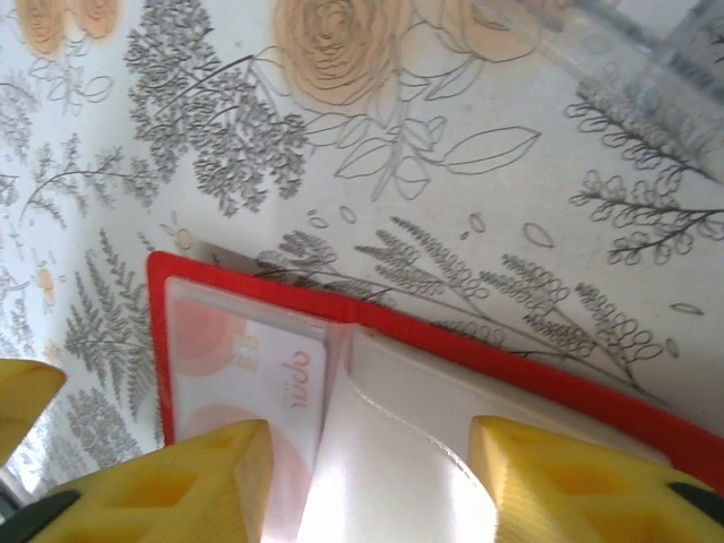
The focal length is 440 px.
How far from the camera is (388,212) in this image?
0.358 ft

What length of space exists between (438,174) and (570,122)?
0.094 feet

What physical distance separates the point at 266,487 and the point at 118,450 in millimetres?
181

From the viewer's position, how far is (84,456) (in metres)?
0.256

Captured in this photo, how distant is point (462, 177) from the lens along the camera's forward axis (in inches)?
3.83

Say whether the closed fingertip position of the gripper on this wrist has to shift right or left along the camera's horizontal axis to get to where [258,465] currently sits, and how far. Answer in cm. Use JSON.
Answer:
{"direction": "left", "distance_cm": 2.2}

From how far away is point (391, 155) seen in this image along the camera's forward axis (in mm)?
105

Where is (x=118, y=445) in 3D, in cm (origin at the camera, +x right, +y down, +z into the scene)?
(-12.8, 9.0, 22.7)

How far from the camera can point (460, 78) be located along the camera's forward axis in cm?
9.3

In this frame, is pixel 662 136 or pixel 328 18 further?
pixel 328 18

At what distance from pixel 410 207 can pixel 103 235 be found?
146 mm

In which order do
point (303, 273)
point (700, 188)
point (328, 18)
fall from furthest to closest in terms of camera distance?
point (303, 273) > point (328, 18) > point (700, 188)

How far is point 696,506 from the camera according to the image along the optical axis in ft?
0.192

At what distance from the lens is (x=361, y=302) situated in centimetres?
11.8

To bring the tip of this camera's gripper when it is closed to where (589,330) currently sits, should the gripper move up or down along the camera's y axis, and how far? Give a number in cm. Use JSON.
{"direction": "up", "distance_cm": 2.3}

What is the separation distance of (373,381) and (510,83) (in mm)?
75

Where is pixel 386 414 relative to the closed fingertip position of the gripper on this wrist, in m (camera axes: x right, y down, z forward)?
(0.004, 0.000, 0.018)

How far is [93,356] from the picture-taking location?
219mm

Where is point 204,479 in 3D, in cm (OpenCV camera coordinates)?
(-2.5, 3.2, 6.8)

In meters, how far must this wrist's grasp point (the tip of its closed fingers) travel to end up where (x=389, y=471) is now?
0.024

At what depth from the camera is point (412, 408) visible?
4.20 inches

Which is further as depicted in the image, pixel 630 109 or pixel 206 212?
pixel 206 212

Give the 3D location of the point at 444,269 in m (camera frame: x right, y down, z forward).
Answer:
(0.019, 0.000, 0.105)

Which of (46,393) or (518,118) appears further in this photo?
(46,393)

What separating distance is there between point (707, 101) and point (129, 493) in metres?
0.112

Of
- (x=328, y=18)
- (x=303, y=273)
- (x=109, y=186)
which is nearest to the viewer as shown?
(x=328, y=18)
